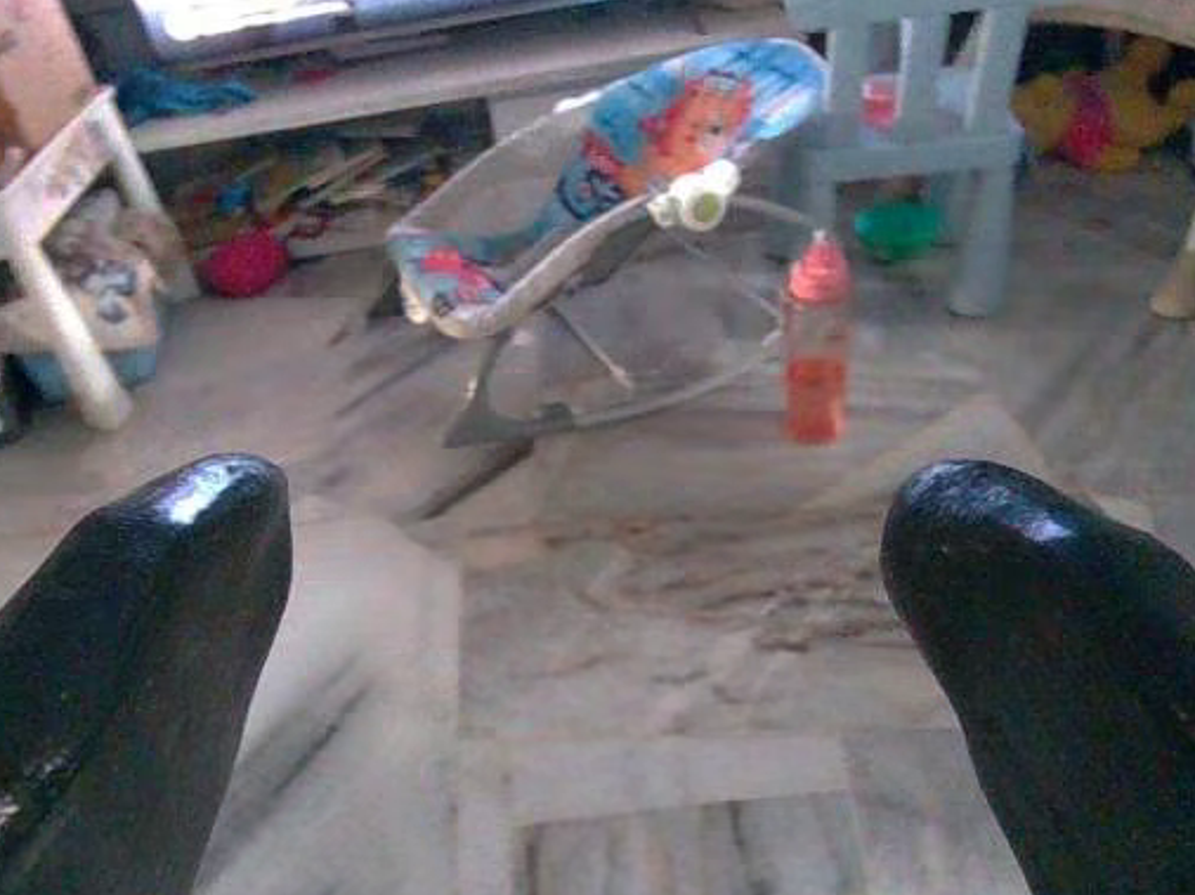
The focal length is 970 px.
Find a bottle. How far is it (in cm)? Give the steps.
Position in the image: (815, 338)
Opposite edges: (782, 337), (849, 337)
Apparent span = 849 − 782 = 67 px
Physical span ≈ 7.7 cm
Depth = focal length × physical span ÷ apparent span = 970 × 7.7 ÷ 67 = 111.5 cm
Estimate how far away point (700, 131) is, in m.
1.396
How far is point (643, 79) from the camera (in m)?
1.475
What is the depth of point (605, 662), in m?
1.031
